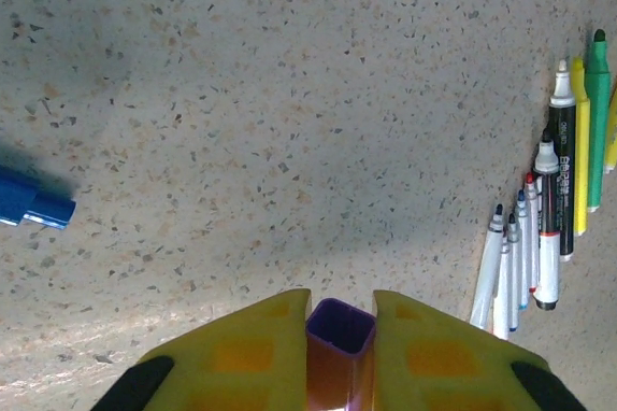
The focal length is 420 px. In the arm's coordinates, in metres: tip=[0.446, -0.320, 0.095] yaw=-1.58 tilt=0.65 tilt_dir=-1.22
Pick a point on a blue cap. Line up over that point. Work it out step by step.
Blue cap: pixel (17, 199)
Going straight down, the gripper lands at: (219, 209)
Gap right in the image ≈ -0.058 m
Gap up in the image ≈ 0.018 m
Image right, in the arm's axes = (cos(yaw), sin(yaw)) = (cos(-1.58), sin(-1.58)) = (-0.009, -1.000)
Image up, in the arm's axes = (-sin(yaw), cos(yaw)) = (1.000, -0.009)
Move = gap right * image right + gap up * image up = -0.058 * (-0.009, -1.000) + 0.018 * (1.000, -0.009) = (0.019, 0.058) m
New position = tip + move = (0.446, -0.320) + (0.019, 0.058) = (0.465, -0.262) m
Length of the move = sqrt(0.019^2 + 0.058^2) = 0.061 m
Lined up before the move (within 0.02 m)? 0.061 >= 0.02, so no
